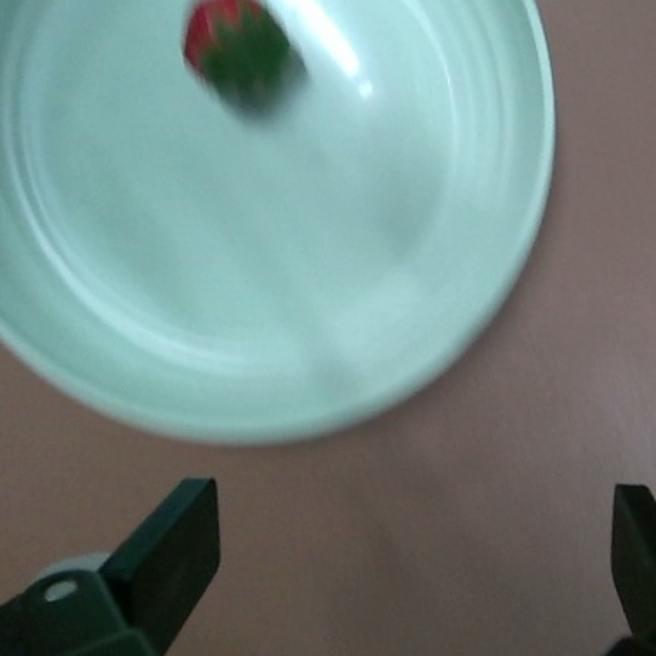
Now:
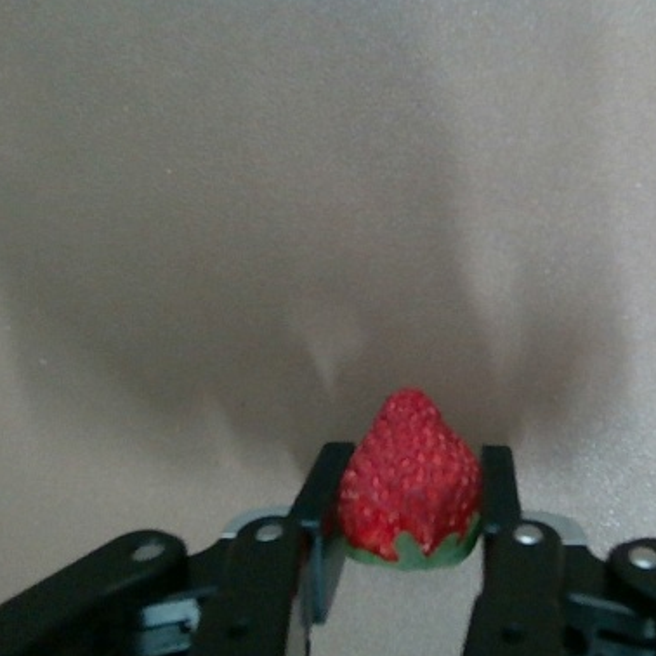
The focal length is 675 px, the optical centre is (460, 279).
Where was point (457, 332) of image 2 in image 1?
out of view
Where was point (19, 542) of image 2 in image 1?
out of view
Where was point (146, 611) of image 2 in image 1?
on the gripper
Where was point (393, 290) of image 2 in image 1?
out of view
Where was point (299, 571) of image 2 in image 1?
on the gripper
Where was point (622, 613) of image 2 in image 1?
on the gripper
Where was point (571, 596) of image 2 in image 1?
on the gripper
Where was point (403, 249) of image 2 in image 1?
out of view
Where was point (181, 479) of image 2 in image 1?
out of view
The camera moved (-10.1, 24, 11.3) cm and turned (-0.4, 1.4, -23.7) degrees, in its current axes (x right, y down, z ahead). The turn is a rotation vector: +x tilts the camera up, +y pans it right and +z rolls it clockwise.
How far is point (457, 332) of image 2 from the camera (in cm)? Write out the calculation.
Match in image 1: out of view, so can't triangulate
Estimated depth ≈ 15.1 cm
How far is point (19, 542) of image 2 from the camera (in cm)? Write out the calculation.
Match in image 1: out of view, so can't triangulate
Estimated depth ≈ 15.7 cm
